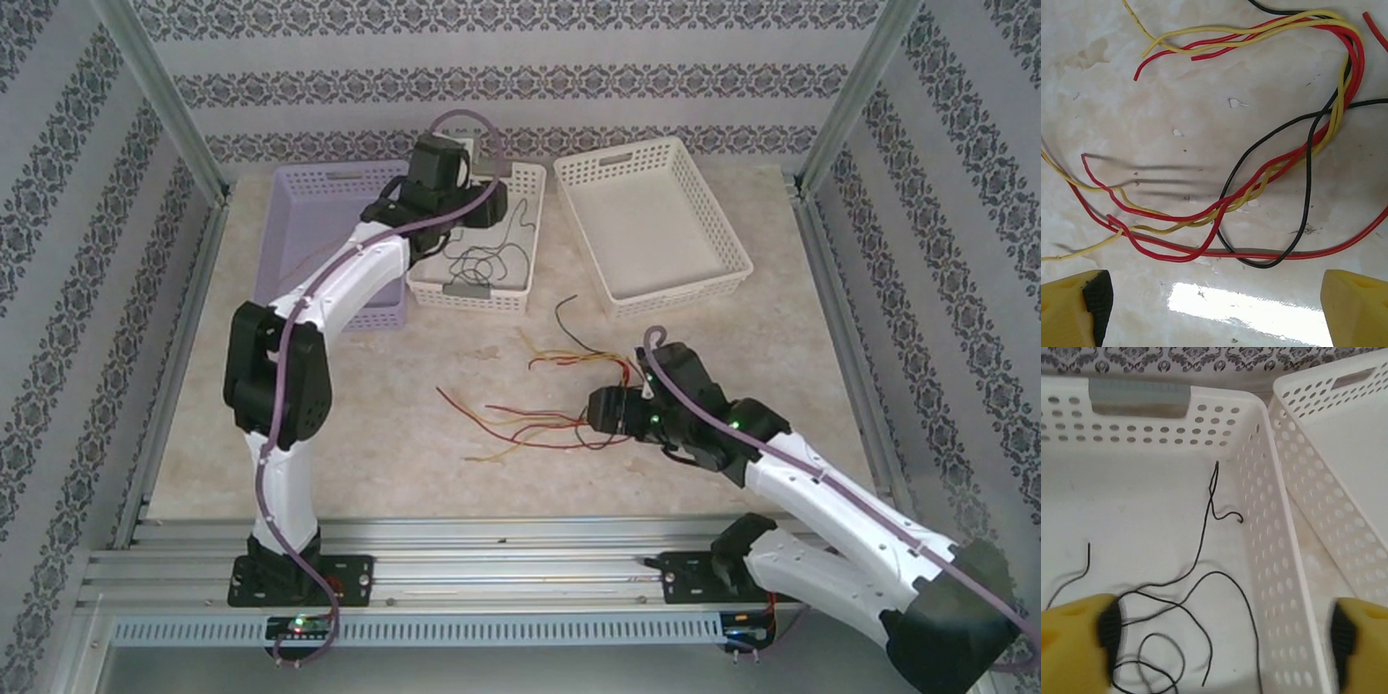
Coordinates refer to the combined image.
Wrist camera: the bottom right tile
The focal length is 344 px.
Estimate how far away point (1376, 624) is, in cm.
7.4
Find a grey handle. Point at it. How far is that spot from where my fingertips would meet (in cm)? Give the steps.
Where the fingertips would meet: pixel (1226, 612), depth ≈ 9.4 cm
Grey handle: pixel (1139, 397), depth ≈ 27.4 cm
Forward = object depth − fingertip depth = 27.4 − 9.4 = 18.0 cm
Right of the fingertips ≈ -6.8 cm
Down from the fingertips ≈ -10.7 cm
Total distance = √(forward² + right² + down²) = √(18.0² + (-6.8)² + (-10.7)²) = 22.0 cm
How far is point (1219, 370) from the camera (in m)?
0.371
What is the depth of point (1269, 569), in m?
0.270
